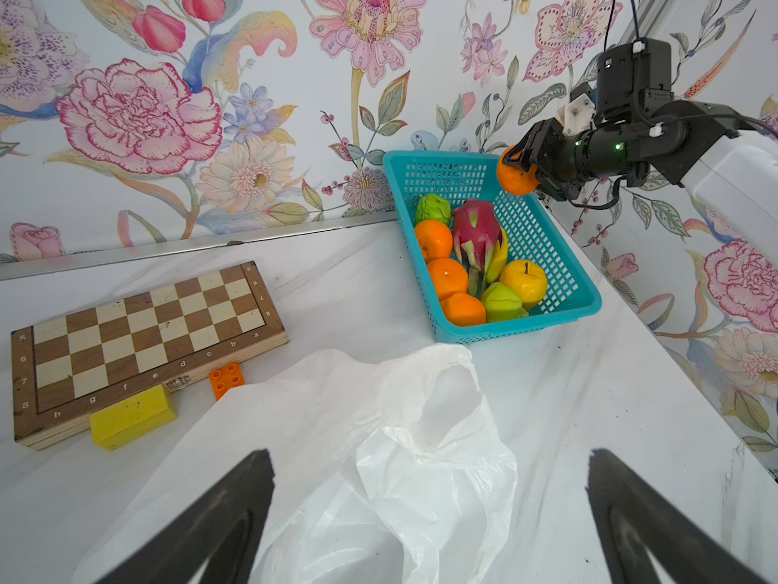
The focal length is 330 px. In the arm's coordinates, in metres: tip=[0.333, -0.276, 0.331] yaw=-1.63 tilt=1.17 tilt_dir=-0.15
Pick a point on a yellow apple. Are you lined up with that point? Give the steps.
Yellow apple: pixel (523, 282)
Spot straight below the gripper: (357, 548)
Error right in the image ~ 0.211 m
Error up in the image ~ 0.309 m
Image right, in the arm's axes = (cos(yaw), sin(yaw)) = (cos(-1.63), sin(-1.63)) = (-0.059, -0.998)
Image up, in the arm's axes = (-sin(yaw), cos(yaw)) = (0.998, -0.059)
Move = error right * image right + error up * image up = 0.211 * (-0.059, -0.998) + 0.309 * (0.998, -0.059) = (0.296, -0.229) m
New position = tip + move = (0.333, -0.276) + (0.296, -0.229) = (0.629, -0.505) m
Distance to move = sqrt(0.296**2 + (-0.229)**2) = 0.374 m
Lined up (within 0.02 m)? 0.374 >= 0.02, so no
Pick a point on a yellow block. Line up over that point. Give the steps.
Yellow block: pixel (133, 417)
Spot straight below the gripper: (357, 548)
Error right in the image ~ -0.236 m
Error up in the image ~ 0.094 m
Image right, in the arm's axes = (cos(yaw), sin(yaw)) = (cos(-1.63), sin(-1.63)) = (-0.059, -0.998)
Image up, in the arm's axes = (-sin(yaw), cos(yaw)) = (0.998, -0.059)
Move = error right * image right + error up * image up = -0.236 * (-0.059, -0.998) + 0.094 * (0.998, -0.059) = (0.108, 0.230) m
New position = tip + move = (0.333, -0.276) + (0.108, 0.230) = (0.441, -0.046) m
Distance to move = sqrt(0.108**2 + 0.230**2) = 0.254 m
Lined up already (within 0.02 m)? 0.254 >= 0.02, so no
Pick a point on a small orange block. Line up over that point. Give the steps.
Small orange block: pixel (227, 375)
Spot straight below the gripper: (357, 548)
Error right in the image ~ -0.174 m
Error up in the image ~ 0.152 m
Image right, in the arm's axes = (cos(yaw), sin(yaw)) = (cos(-1.63), sin(-1.63)) = (-0.059, -0.998)
Image up, in the arm's axes = (-sin(yaw), cos(yaw)) = (0.998, -0.059)
Move = error right * image right + error up * image up = -0.174 * (-0.059, -0.998) + 0.152 * (0.998, -0.059) = (0.162, 0.165) m
New position = tip + move = (0.333, -0.276) + (0.162, 0.165) = (0.495, -0.111) m
Distance to move = sqrt(0.162**2 + 0.165**2) = 0.231 m
Lined up already (within 0.02 m)? 0.231 >= 0.02, so no
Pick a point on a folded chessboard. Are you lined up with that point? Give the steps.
Folded chessboard: pixel (145, 343)
Spot straight below the gripper: (357, 548)
Error right in the image ~ -0.260 m
Error up in the image ~ 0.169 m
Image right, in the arm's axes = (cos(yaw), sin(yaw)) = (cos(-1.63), sin(-1.63)) = (-0.059, -0.998)
Image up, in the arm's axes = (-sin(yaw), cos(yaw)) = (0.998, -0.059)
Move = error right * image right + error up * image up = -0.260 * (-0.059, -0.998) + 0.169 * (0.998, -0.059) = (0.184, 0.250) m
New position = tip + move = (0.333, -0.276) + (0.184, 0.250) = (0.517, -0.026) m
Distance to move = sqrt(0.184**2 + 0.250**2) = 0.310 m
Lined up (within 0.02 m)? 0.310 >= 0.02, so no
